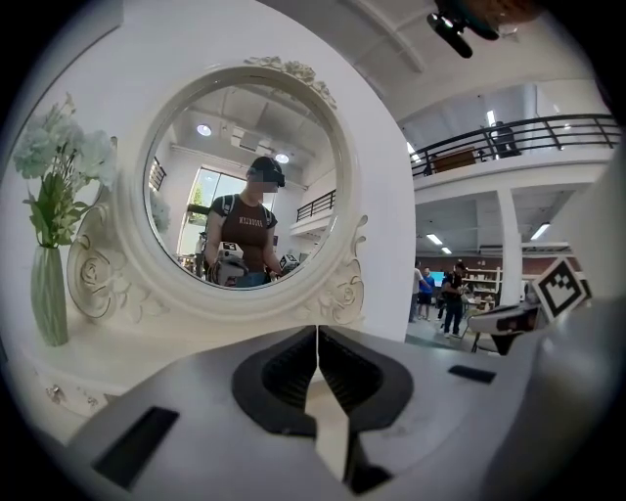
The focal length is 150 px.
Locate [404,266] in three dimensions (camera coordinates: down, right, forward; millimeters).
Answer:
(71, 421, 632)

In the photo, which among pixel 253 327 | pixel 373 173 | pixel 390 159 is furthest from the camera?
pixel 390 159

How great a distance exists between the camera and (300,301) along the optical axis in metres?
0.284

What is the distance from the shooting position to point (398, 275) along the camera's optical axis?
587mm

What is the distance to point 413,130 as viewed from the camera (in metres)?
3.049

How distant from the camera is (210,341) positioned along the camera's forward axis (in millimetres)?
198

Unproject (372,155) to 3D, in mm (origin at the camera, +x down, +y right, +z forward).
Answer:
(-364, 215, 477)

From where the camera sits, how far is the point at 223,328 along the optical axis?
213 millimetres

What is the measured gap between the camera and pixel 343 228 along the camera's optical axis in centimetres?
35.2

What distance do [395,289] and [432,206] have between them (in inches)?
113.62

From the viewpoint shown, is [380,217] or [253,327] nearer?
[253,327]

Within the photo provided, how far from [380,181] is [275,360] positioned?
606 mm

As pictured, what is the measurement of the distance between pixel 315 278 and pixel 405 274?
558 millimetres

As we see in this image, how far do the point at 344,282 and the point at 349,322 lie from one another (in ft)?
0.374

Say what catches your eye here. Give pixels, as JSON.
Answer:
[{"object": "oval mirror", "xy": [245, 187]}]

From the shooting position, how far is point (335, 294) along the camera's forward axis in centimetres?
33.8

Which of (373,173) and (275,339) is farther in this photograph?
(373,173)

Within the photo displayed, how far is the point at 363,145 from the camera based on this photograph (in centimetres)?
44.5
